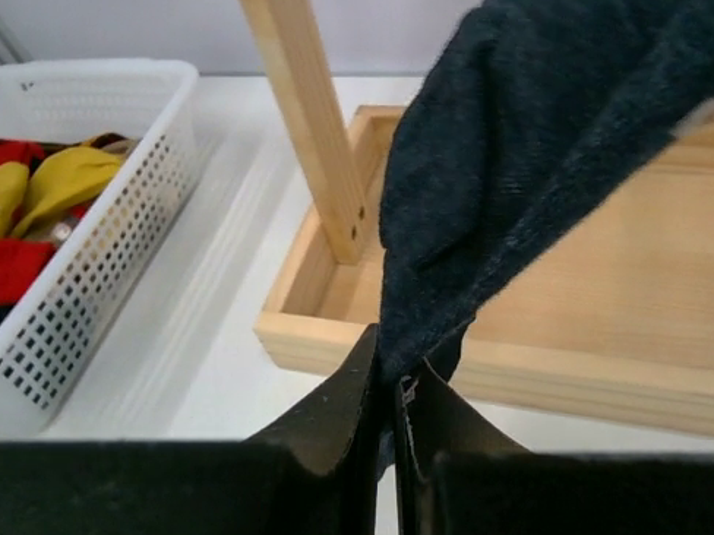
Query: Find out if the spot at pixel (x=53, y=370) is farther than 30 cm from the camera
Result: yes
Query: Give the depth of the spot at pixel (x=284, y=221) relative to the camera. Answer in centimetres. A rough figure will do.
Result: 51 cm
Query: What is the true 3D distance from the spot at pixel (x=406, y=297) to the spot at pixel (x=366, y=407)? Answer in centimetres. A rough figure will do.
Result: 3 cm
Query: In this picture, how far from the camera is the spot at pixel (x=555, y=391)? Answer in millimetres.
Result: 325 mm
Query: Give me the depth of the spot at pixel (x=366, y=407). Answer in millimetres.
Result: 96 mm
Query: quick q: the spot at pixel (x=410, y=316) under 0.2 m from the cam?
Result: yes
